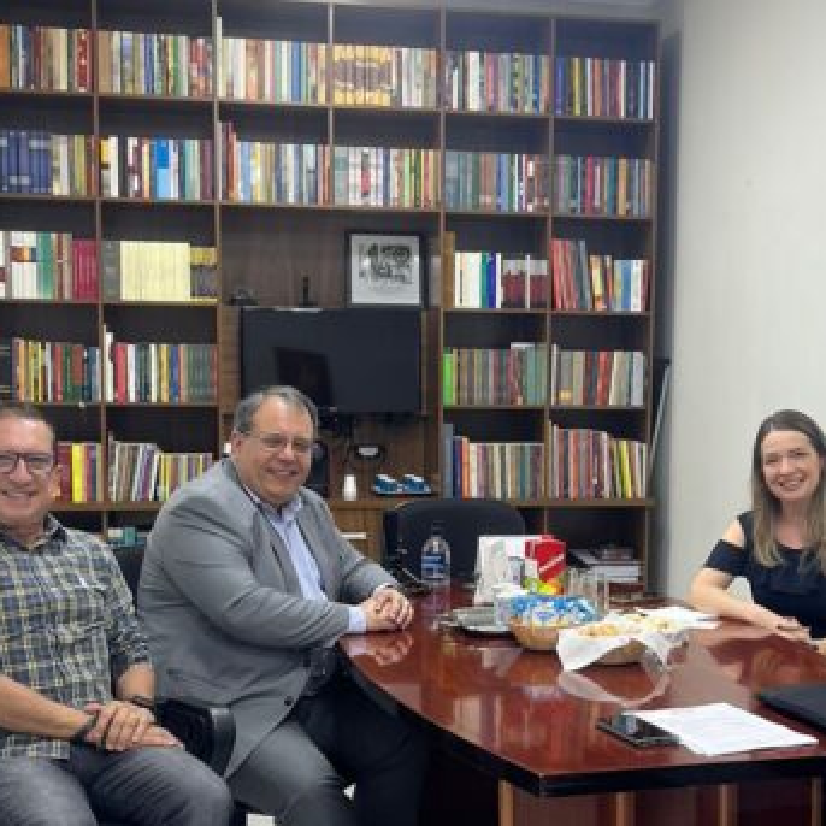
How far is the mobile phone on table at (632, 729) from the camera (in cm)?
225.2
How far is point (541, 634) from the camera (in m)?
2.97
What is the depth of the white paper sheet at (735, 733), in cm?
230.1
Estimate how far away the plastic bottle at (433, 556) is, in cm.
394.1
